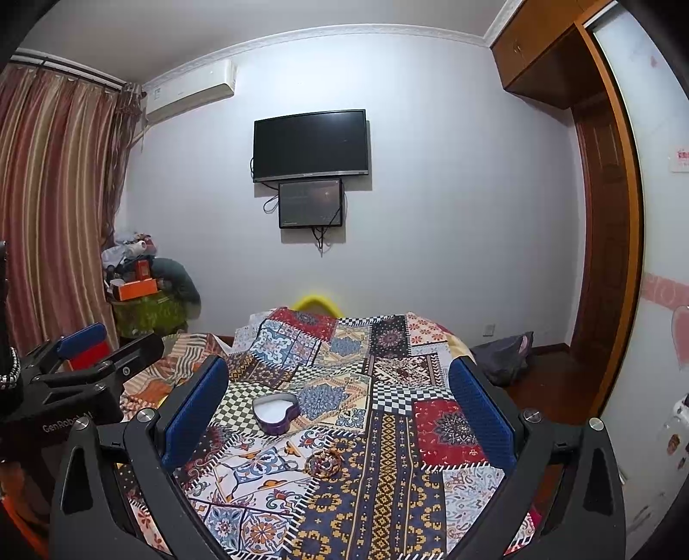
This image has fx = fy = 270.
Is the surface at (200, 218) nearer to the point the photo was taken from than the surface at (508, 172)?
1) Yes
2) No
2
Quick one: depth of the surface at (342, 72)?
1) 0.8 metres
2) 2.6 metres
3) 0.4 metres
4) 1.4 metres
4
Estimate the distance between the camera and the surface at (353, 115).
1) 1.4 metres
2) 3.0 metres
1
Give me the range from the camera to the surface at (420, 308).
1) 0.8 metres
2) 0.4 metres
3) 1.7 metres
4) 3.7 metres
3
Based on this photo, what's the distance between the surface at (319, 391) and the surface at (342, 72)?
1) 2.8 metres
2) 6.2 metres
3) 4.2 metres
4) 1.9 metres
4
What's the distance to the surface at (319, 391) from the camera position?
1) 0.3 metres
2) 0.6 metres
2
